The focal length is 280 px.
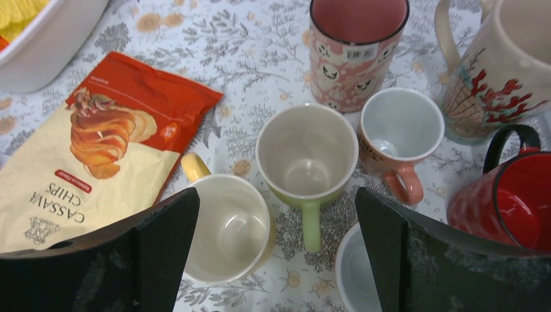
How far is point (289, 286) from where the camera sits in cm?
28.0

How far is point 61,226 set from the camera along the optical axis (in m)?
0.31

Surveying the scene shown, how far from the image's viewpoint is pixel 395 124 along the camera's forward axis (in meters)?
0.29

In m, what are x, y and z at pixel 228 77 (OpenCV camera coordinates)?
(-0.067, -0.110, 0.379)

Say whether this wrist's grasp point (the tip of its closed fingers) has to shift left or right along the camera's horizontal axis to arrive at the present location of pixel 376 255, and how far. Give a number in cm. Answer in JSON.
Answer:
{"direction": "right", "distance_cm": 4.3}

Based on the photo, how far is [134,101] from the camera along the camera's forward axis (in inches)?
13.84

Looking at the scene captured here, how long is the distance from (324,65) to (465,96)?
0.13 metres

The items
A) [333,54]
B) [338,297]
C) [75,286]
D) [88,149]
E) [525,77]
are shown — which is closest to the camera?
[75,286]

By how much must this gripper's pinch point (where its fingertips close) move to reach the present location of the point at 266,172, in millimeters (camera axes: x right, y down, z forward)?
(-8, -8, 79)

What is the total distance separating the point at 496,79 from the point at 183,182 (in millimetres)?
317

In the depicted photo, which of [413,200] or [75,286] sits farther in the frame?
[413,200]

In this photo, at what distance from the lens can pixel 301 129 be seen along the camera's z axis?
263mm

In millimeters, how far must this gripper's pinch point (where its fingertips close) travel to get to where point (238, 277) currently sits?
82

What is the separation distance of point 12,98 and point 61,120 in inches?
5.62

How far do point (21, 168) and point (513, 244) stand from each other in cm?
48.5

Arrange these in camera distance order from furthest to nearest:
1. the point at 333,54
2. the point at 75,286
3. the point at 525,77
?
the point at 333,54
the point at 525,77
the point at 75,286

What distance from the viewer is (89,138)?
13.11 inches

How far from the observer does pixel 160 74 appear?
0.38m

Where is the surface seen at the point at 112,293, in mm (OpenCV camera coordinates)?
(-44, 36, 75)

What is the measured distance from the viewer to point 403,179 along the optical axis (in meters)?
0.24

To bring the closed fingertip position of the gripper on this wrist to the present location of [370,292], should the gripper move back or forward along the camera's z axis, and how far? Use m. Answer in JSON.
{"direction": "forward", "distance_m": 0.052}

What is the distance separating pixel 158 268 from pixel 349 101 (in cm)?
26.6

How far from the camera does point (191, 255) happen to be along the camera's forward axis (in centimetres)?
22.6

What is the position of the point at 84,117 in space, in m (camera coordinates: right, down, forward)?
(-0.238, -0.052, 0.342)

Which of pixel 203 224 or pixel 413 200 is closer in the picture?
pixel 413 200

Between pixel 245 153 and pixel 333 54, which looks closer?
pixel 333 54

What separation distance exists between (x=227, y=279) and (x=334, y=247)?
133mm
